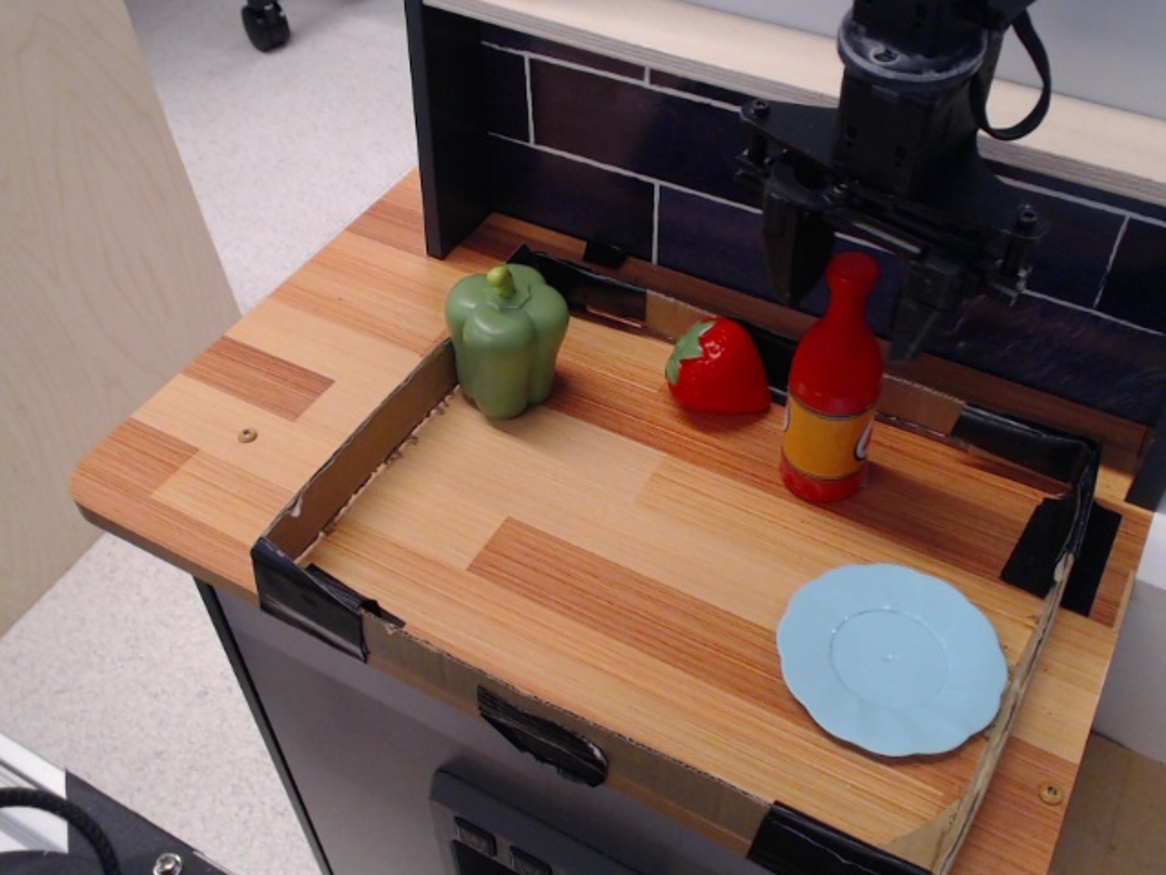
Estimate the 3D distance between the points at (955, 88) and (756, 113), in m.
0.077
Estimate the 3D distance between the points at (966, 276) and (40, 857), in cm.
29.6
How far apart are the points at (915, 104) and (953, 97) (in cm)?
1.5
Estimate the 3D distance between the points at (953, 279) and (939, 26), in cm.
8.1
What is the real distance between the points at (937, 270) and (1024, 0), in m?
0.080
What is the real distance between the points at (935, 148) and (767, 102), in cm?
6.3
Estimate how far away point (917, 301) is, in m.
0.350
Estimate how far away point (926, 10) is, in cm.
28.1
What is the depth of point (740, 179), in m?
0.378
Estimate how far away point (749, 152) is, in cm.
37.4
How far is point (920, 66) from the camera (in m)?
0.293
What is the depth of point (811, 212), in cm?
36.2
